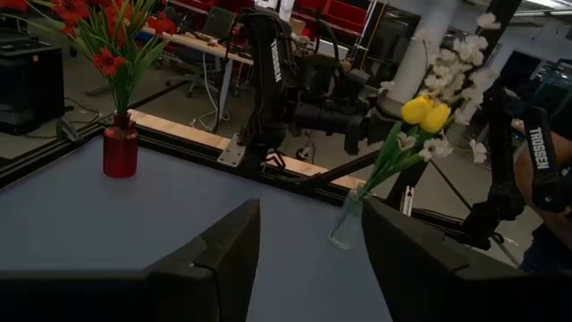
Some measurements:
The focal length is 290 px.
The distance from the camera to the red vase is 21.1 inches.
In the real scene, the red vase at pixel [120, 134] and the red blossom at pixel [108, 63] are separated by 7.8 inches, point to point.
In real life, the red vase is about 4.8 inches long.
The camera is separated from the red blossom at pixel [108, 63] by 14.6 inches.
